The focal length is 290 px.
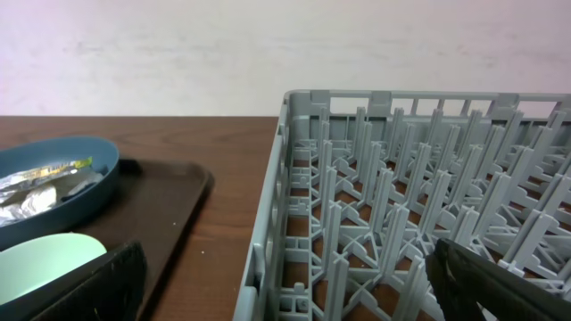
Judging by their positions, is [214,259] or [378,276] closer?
[378,276]

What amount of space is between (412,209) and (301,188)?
0.143m

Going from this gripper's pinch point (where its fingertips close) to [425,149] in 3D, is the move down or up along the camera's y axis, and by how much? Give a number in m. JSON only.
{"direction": "up", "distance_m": 0.046}

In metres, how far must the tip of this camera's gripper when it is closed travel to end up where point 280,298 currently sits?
0.176

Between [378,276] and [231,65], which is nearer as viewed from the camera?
[378,276]

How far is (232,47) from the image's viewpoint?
542 mm

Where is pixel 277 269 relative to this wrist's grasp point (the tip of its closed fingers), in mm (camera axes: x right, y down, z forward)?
(-4, 58, 149)

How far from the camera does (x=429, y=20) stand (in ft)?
1.666

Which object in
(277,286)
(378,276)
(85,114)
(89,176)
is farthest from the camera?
(85,114)

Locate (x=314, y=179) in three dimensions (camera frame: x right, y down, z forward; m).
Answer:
(0.044, 0.029, 0.404)

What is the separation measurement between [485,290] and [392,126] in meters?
0.419

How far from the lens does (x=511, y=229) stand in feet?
1.044

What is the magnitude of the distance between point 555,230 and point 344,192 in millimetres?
229

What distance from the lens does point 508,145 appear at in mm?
442

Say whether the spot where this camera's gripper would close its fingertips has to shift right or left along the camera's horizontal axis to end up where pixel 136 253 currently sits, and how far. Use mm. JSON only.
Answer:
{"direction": "left", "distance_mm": 46}

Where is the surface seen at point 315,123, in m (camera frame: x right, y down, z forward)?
(0.055, -0.060, 0.491)

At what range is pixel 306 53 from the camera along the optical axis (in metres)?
0.543

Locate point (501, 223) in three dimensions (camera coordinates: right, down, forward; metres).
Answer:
(0.247, 0.073, 0.324)

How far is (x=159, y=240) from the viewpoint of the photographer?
0.328 meters

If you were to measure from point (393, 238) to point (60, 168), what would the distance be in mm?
394

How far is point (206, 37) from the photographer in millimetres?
534

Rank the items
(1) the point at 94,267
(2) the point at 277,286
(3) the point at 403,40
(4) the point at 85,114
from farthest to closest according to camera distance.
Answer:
(4) the point at 85,114 → (3) the point at 403,40 → (2) the point at 277,286 → (1) the point at 94,267

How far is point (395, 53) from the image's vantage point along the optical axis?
53.6 centimetres

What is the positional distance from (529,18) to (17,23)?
3.038ft

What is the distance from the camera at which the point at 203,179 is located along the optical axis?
0.421 m

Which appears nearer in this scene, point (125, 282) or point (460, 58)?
point (125, 282)

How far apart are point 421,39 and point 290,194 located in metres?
0.385
